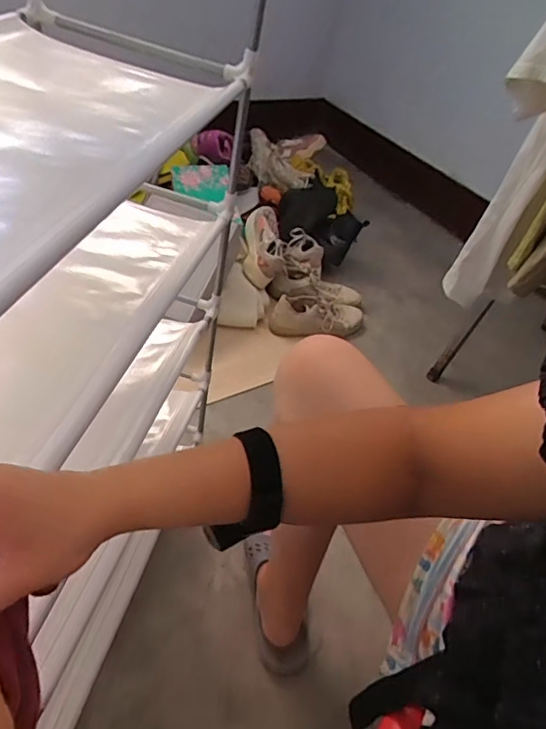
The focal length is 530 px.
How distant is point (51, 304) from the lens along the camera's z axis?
22.23 inches

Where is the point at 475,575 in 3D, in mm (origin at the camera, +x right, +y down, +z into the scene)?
(192, 201, 501)

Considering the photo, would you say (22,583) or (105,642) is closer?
(22,583)

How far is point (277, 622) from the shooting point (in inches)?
32.21

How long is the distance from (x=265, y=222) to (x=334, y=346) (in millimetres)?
972

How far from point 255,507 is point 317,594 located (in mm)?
556

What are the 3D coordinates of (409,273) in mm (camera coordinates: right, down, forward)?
(482, -322, 1863)

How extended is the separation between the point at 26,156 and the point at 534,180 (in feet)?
2.767

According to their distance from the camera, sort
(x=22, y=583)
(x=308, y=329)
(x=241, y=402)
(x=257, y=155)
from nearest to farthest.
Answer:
(x=22, y=583)
(x=241, y=402)
(x=308, y=329)
(x=257, y=155)

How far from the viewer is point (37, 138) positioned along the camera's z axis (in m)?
0.431

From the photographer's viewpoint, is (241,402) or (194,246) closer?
(194,246)

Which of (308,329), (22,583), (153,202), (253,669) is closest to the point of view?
(22,583)

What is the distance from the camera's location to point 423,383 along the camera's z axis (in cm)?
142.0

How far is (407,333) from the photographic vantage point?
1.551 m

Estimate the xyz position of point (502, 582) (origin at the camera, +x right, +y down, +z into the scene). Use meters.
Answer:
(0.205, 0.195, 0.470)

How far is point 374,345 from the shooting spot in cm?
150.2

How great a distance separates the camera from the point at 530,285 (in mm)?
943

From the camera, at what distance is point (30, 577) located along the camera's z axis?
0.299 metres

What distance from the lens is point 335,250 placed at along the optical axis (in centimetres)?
164.2

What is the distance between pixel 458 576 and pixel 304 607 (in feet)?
1.239

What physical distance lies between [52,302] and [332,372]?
0.324 meters

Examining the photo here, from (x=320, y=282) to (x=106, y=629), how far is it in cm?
107.2
